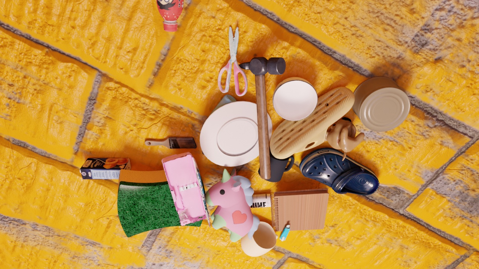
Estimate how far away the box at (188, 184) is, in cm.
92.7
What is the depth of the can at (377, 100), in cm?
88.9
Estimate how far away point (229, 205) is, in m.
0.96
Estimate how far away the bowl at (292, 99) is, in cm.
88.9
